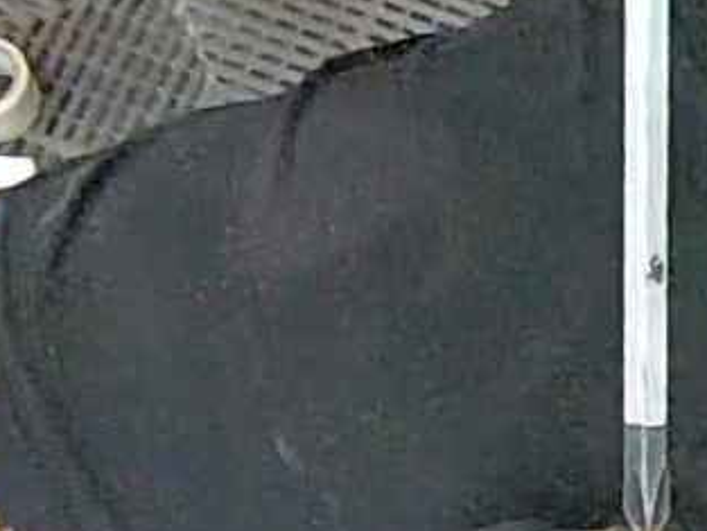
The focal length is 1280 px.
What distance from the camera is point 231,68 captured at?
0.844 metres

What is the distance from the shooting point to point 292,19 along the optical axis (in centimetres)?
85.5

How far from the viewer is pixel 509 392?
0.785 feet

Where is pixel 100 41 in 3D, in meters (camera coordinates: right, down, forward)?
(-0.164, -0.144, 0.848)

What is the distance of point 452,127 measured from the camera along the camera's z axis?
0.267m

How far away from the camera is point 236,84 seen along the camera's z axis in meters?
0.841

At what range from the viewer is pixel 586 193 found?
0.255 m

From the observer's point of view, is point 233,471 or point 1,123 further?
point 1,123

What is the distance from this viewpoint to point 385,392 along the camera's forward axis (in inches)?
9.40

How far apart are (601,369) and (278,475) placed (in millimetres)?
64

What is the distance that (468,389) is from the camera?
239 millimetres

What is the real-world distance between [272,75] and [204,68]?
0.044 meters

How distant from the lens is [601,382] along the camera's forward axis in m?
0.239

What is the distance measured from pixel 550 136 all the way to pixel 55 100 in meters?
0.622

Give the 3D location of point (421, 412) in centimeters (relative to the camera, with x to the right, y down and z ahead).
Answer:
(1.3, 2.8, 23.8)

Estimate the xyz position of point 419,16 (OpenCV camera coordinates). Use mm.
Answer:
(43, -163, 853)

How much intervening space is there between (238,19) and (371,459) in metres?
0.655

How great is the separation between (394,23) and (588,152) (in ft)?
1.989

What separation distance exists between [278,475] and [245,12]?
65.9 centimetres
